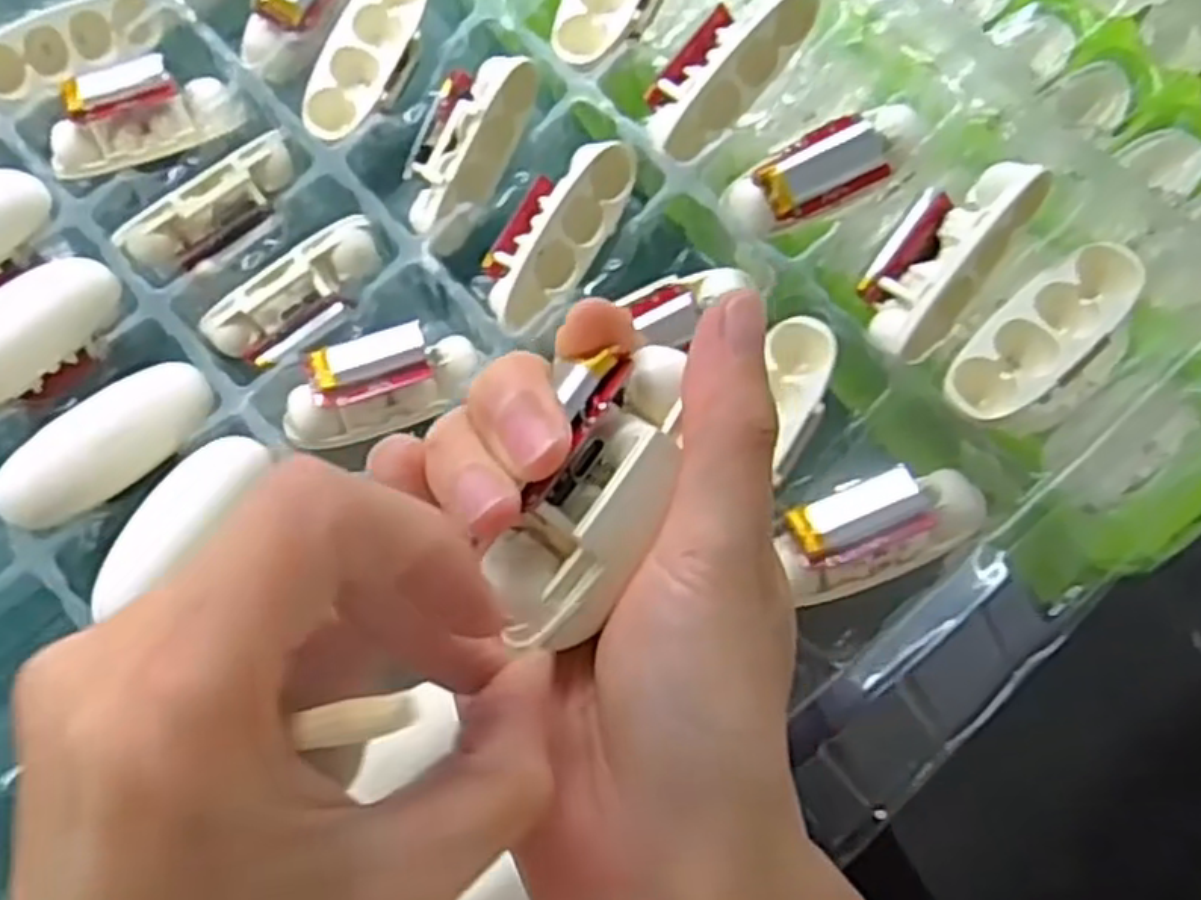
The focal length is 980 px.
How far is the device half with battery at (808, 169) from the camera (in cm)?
28.8
